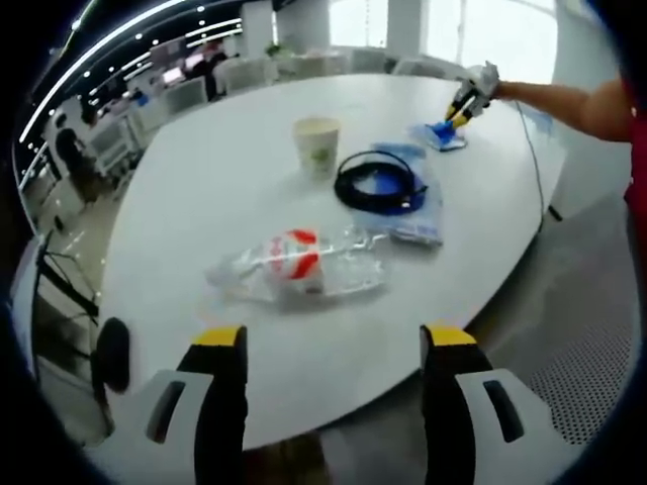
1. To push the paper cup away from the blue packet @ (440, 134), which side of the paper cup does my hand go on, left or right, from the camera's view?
right
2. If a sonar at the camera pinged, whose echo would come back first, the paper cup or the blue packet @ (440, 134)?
the paper cup
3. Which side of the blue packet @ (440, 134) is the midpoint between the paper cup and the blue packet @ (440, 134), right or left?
left
